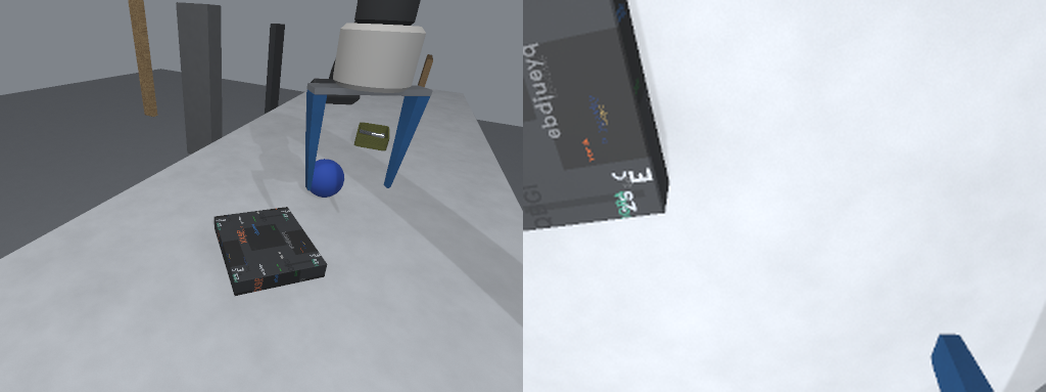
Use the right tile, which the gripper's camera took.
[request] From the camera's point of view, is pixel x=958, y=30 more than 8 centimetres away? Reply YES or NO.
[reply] YES
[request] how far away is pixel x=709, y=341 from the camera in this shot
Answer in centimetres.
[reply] Maybe 25.9 centimetres.
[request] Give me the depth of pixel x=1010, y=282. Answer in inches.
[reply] Roughly 10.2 inches.
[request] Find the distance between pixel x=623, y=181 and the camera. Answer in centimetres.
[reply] 18.0 centimetres, roughly.
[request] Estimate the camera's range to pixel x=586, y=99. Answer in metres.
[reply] Roughly 0.163 metres.
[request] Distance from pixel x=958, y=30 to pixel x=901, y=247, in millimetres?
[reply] ~97 millimetres
